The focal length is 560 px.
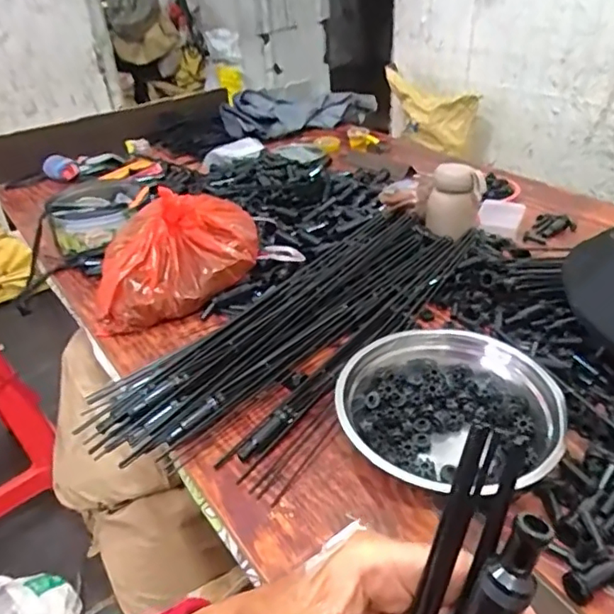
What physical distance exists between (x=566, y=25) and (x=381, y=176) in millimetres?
1170

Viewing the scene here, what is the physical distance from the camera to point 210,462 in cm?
58.9

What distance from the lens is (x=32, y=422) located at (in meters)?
1.34

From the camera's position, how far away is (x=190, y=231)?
32.69 inches

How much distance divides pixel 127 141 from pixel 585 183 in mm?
1568

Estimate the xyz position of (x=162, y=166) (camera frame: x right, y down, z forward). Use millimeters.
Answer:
(-335, -325, 1287)

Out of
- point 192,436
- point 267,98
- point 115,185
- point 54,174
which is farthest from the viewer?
point 267,98

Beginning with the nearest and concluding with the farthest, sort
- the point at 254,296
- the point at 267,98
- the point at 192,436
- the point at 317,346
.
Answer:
the point at 192,436, the point at 317,346, the point at 254,296, the point at 267,98

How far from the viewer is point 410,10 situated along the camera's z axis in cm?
233.8

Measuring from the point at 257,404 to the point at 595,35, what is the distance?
180.6cm

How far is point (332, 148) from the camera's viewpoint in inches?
57.67

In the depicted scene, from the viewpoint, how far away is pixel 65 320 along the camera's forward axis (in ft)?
5.89

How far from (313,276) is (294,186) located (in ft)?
1.28

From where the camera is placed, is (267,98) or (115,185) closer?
(115,185)

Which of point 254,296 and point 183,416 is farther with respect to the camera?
point 254,296

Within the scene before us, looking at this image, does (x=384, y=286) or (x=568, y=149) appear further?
(x=568, y=149)

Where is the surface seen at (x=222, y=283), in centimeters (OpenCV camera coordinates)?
(-12.3, -3.5, 81.2)

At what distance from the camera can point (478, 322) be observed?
75.1 centimetres

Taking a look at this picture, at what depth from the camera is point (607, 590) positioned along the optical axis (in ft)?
1.49

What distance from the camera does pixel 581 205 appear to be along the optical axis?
1.11 meters

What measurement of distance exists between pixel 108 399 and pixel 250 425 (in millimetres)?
182

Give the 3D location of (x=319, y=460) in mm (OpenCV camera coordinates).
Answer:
(13, 160, 580)

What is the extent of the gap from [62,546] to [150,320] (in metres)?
0.93
